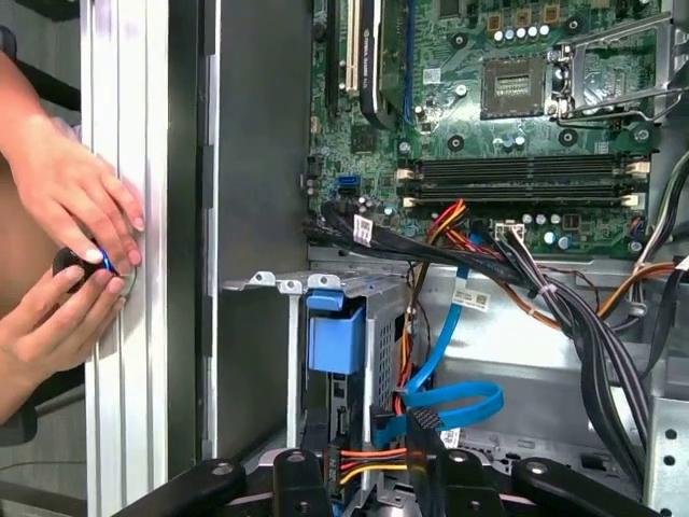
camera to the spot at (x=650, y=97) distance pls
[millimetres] 262 millimetres
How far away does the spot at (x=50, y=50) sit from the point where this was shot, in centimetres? 161.0 centimetres
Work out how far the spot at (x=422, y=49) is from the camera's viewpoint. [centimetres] 32.3 centimetres
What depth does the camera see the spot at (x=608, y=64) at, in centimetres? 27.8 centimetres
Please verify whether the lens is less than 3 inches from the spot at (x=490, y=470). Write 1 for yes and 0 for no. 0
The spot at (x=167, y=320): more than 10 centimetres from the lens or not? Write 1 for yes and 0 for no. 1
